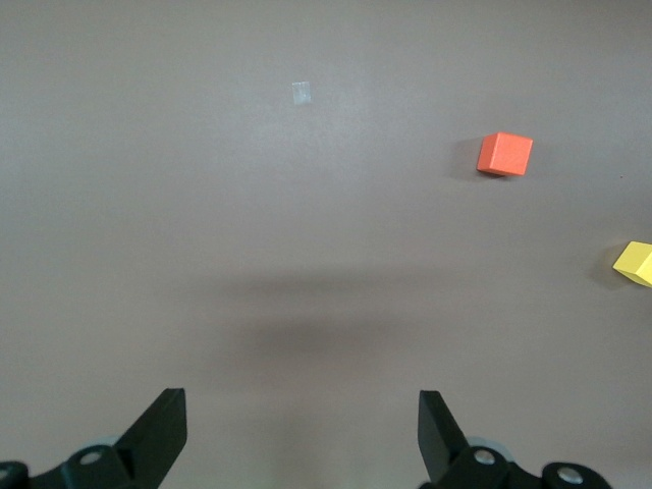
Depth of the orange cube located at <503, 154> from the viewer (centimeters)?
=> About 53.1 centimeters from the camera.
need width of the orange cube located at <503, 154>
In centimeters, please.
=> Best guess: 6.4 centimeters.
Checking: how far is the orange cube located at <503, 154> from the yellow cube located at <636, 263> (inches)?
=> About 10.5 inches apart.
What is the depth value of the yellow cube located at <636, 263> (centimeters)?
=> I'd estimate 57.7 centimeters.
